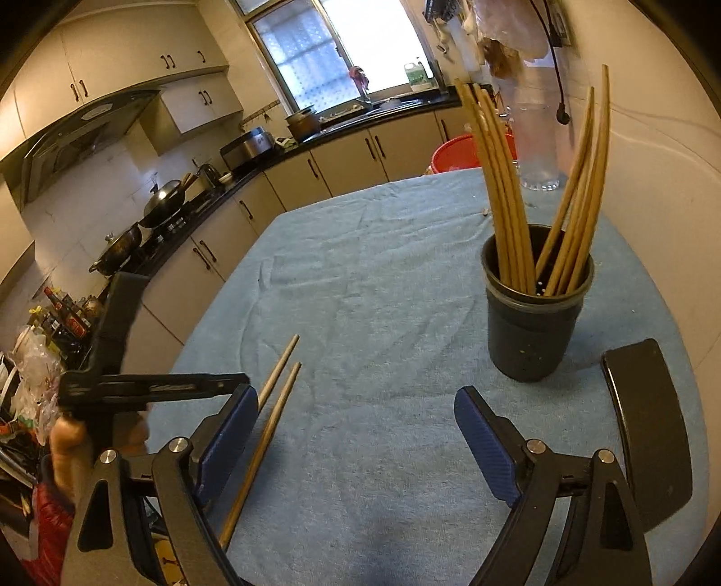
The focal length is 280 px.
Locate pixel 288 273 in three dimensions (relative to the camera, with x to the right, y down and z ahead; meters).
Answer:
(-0.110, -0.064, 0.450)

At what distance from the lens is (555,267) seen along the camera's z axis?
15.4cm

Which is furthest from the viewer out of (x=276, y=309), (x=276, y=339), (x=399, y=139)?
(x=399, y=139)

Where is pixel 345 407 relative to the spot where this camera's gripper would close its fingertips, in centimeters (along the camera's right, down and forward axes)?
(-0.9, 5.0, 11.2)

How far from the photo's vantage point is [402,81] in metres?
1.409

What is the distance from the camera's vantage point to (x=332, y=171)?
1.474 meters

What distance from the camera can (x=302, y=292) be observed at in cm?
39.6

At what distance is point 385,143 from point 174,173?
1.404m

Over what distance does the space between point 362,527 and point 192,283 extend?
117.9 cm

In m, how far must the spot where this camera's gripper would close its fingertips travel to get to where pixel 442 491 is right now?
0.114

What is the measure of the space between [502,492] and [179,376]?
0.657ft

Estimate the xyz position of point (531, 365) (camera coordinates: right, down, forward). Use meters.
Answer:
(0.133, 0.040, 0.174)

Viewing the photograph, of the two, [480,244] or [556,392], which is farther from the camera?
[480,244]

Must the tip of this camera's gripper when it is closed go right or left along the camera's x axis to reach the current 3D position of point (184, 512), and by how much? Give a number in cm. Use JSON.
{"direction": "left", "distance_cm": 4.2}

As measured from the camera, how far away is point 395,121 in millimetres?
1178

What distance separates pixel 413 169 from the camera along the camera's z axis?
136.5cm

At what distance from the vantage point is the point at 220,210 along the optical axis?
1215 mm

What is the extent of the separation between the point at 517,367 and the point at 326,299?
24.8cm

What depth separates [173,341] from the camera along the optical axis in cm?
94.5

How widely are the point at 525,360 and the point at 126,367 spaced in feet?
3.631

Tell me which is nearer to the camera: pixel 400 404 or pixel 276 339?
pixel 400 404

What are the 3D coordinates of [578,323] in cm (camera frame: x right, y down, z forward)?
(21.2, 1.0, 19.8)

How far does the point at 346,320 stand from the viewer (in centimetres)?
32.0

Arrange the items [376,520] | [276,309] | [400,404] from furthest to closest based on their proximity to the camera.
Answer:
[276,309]
[400,404]
[376,520]

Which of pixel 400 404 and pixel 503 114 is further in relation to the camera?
pixel 503 114

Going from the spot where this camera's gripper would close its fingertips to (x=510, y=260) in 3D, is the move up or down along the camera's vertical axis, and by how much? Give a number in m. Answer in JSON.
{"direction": "up", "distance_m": 0.073}

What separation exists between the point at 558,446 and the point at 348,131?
1.568 metres
